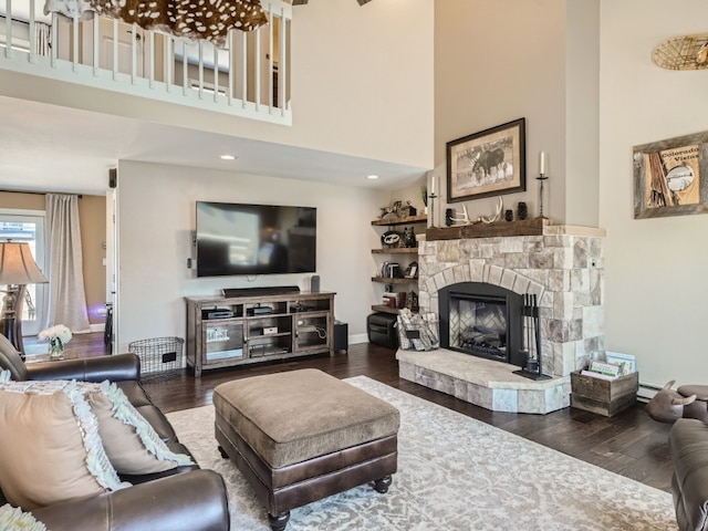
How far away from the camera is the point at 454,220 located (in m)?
4.52

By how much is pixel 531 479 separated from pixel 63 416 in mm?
2283

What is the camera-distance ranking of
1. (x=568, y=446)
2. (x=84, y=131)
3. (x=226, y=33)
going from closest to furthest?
1. (x=226, y=33)
2. (x=568, y=446)
3. (x=84, y=131)

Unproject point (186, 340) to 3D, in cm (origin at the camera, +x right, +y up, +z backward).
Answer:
(-194, -86, -478)

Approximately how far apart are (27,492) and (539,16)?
4.64 meters

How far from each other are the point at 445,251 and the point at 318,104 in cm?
201

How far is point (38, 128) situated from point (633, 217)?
506cm

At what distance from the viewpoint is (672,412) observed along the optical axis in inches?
107

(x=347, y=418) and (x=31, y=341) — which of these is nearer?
(x=347, y=418)

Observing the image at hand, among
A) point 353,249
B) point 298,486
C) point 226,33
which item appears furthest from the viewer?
point 353,249

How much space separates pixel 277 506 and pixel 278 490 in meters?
0.07

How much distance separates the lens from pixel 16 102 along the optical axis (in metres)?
2.77

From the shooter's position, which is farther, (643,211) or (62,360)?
(643,211)

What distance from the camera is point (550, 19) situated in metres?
3.62

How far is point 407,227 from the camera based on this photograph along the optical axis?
19.3ft

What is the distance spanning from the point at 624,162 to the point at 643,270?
974mm

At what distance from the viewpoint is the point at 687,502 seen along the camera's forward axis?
4.58 ft

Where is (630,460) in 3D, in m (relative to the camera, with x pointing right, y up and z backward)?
(1.70, -1.20, -2.54)

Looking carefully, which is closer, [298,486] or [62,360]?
[298,486]

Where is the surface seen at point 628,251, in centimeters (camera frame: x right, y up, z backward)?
(243, 12, -365)

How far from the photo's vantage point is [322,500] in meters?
2.13

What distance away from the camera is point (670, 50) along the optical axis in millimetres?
3125

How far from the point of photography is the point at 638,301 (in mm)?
3604
